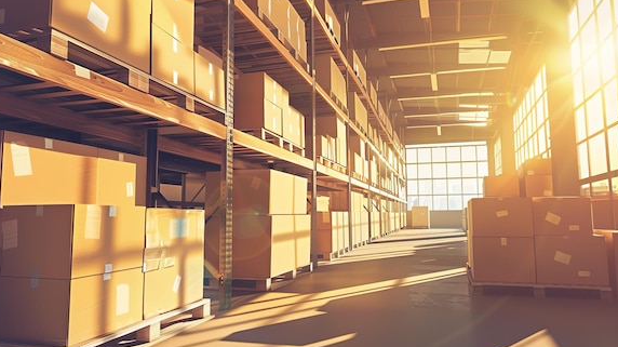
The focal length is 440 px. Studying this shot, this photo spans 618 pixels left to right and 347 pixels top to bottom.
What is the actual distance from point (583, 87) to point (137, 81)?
34.0 ft

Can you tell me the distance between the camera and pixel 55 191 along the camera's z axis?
2.79 m

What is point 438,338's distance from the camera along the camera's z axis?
326 cm

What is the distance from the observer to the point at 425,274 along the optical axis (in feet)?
22.5

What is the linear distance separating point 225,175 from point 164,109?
45.6 inches

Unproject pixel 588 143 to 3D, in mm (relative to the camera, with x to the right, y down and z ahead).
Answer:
(6203, -673, 9721)

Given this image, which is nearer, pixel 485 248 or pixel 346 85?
pixel 485 248

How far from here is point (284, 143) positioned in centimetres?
601

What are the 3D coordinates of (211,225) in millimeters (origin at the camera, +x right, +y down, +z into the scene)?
(-1233, 653, 5479)

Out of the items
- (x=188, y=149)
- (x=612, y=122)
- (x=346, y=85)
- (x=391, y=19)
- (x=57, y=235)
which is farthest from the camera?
(x=391, y=19)

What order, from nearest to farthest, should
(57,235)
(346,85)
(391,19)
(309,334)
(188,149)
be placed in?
(57,235)
(309,334)
(188,149)
(346,85)
(391,19)

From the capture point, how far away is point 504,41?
13.8m

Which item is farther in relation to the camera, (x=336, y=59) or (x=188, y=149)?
(x=336, y=59)

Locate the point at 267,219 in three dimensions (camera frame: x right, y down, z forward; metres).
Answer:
(-0.52, 0.58, 5.40)

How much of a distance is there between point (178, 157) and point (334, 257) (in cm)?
446

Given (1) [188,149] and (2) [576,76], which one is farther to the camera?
(2) [576,76]

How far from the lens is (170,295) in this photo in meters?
3.42

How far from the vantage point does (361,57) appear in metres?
14.1

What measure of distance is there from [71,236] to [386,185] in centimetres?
1571

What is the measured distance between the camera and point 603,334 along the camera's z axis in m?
3.41

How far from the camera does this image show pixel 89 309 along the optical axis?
2597 mm

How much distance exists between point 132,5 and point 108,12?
26 cm

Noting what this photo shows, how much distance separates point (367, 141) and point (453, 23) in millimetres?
4131
